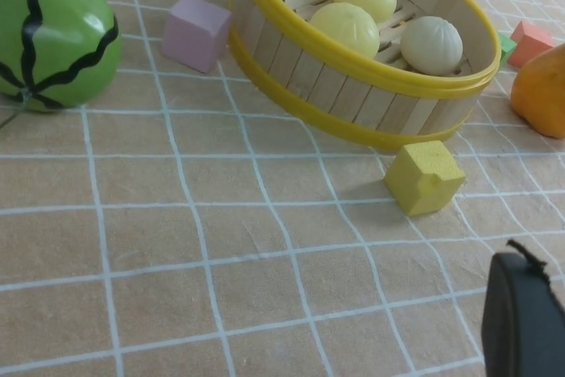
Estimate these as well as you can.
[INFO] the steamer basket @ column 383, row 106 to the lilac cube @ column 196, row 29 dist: 138 millimeters
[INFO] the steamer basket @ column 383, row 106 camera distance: 414 millimeters
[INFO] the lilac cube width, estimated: 43 millimeters
